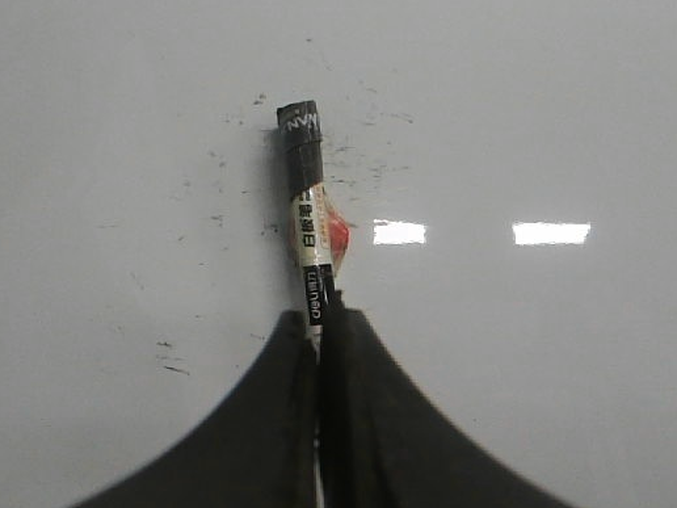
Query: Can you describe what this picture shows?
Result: A gripper reaches toward a black and cream marker with printed writing, lying on a glossy white surface with dark smudges and two bright reflections.
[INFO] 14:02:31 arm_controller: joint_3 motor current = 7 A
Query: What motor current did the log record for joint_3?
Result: 7 A
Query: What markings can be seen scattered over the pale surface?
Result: There are small dark smudges and specks scattered over it.
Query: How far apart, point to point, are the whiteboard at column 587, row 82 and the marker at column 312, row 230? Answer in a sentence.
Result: The straight-line distance between the whiteboard at column 587, row 82 and the marker at column 312, row 230 is 6.6 inches.
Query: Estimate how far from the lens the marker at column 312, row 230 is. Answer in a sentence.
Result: The picture puts the marker at column 312, row 230 at a depth of 12.0 inches.
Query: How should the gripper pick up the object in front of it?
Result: Grip it gently across its barrel.
